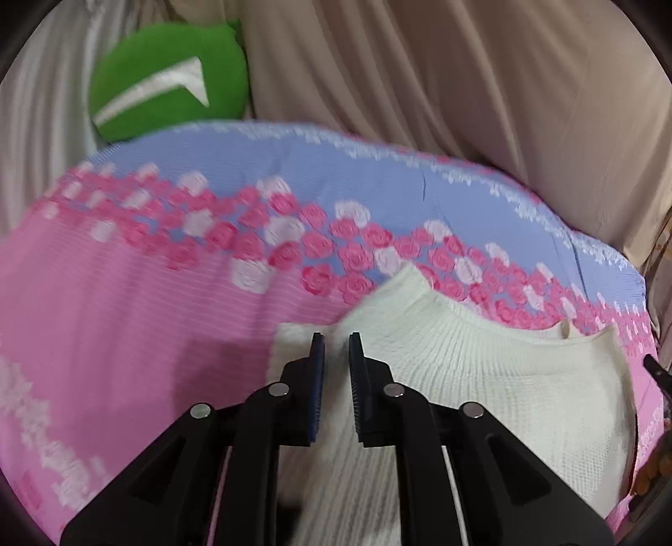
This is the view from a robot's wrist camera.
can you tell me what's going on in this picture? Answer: a black two-jaw gripper is over a knitted garment lying on floral fabric, with some plain draped fabric behind.
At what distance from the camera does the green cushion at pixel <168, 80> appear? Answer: 28.9 cm
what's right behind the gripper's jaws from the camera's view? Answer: a ribbed knit garment is right behind the jaws.
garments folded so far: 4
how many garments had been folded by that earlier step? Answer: 4 garments
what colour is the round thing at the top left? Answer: it's green with a white mark on it.
